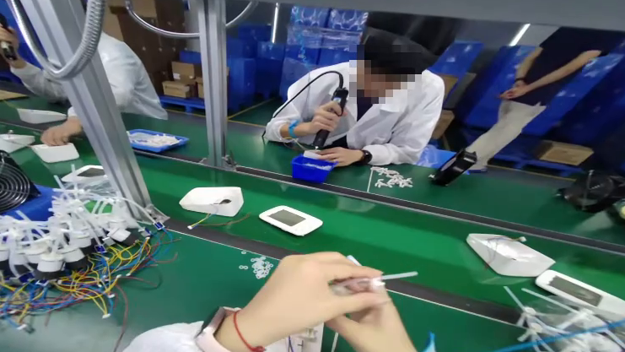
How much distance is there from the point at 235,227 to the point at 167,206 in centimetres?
19.6

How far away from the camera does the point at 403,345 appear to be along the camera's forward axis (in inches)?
8.16

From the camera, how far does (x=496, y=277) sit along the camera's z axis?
563 mm

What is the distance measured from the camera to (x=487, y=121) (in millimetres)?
5232

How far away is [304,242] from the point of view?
1.762ft

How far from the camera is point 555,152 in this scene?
461.1 centimetres

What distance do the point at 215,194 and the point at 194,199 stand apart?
51 millimetres

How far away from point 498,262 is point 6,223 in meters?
0.858

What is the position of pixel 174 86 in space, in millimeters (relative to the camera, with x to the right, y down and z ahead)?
(-1914, -1584, 3826)

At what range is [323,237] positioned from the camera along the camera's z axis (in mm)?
559

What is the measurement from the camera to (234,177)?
86.3 cm

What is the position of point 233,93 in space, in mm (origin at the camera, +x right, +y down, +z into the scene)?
(-1098, -1428, 3866)

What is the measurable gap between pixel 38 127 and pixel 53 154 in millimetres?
443

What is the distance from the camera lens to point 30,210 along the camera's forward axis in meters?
0.385

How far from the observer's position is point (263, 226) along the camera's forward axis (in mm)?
552

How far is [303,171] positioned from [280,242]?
0.313 metres

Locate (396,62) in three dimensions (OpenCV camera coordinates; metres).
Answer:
(0.161, -0.295, 0.672)
